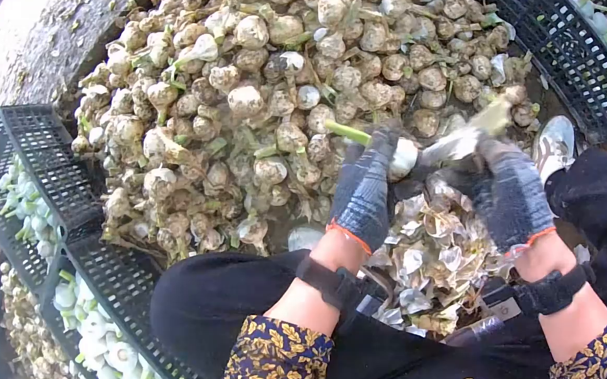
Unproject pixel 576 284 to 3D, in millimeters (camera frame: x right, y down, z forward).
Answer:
(239, 78, 198)

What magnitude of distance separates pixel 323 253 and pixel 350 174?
0.079 m

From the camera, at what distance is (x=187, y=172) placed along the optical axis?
56.2cm

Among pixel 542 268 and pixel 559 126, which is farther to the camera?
pixel 559 126

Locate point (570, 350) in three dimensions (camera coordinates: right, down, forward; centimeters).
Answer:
(23.9, 14.2, 18.7)

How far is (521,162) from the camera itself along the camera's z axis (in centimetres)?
23.2

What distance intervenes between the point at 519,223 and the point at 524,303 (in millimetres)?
83

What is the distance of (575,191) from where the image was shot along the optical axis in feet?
1.224

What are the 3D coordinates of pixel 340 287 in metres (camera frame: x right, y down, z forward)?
(0.034, 0.091, 0.287)

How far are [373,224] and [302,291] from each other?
0.091m

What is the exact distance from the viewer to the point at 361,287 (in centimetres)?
32.1

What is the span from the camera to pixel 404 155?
1.015 ft

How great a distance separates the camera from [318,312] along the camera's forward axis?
27.6cm

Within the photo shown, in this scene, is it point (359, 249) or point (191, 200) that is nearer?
point (359, 249)

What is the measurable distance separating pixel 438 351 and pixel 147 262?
65.4 centimetres

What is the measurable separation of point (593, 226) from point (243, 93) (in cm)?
55.8

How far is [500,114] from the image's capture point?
268mm

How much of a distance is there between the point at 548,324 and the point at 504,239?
0.099m

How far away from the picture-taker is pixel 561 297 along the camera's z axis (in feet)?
0.658

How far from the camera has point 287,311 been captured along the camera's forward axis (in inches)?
11.09
